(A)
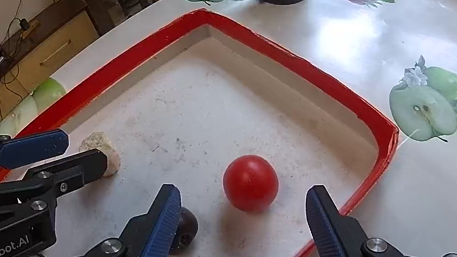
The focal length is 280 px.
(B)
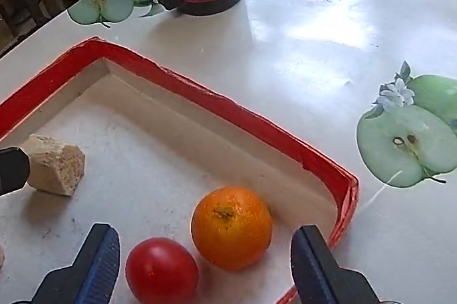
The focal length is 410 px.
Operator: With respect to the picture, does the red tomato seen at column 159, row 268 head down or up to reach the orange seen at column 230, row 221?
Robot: up
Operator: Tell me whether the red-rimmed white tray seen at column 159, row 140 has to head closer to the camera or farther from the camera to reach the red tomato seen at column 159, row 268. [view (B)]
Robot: closer
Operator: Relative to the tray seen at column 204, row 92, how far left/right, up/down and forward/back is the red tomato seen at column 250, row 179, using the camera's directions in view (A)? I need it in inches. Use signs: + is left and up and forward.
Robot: (-1.3, -2.0, -3.2)
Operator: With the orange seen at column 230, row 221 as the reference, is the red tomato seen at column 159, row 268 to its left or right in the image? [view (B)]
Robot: left
